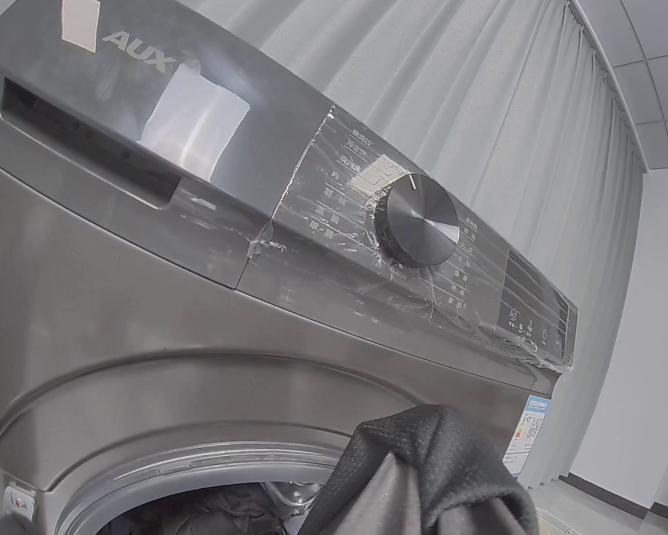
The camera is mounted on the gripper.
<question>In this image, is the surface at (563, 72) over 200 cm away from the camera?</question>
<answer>No.</answer>
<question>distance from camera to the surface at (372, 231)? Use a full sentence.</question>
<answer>The camera sees the surface at (372, 231) at a depth of 17.6 cm.</answer>
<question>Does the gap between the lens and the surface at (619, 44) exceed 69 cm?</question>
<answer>Yes.</answer>
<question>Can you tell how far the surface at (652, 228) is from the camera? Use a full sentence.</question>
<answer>Seen from the camera, the surface at (652, 228) lies at a depth of 162.2 cm.</answer>
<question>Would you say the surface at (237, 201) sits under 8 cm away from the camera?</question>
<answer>No.</answer>
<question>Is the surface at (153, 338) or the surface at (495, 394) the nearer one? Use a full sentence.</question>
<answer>Comparing the surface at (153, 338) with the surface at (495, 394), the nearer to the camera is the surface at (153, 338).</answer>
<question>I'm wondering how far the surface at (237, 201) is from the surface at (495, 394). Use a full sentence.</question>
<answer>Taking depth into account, the surface at (495, 394) and the surface at (237, 201) are 26.3 cm apart.</answer>
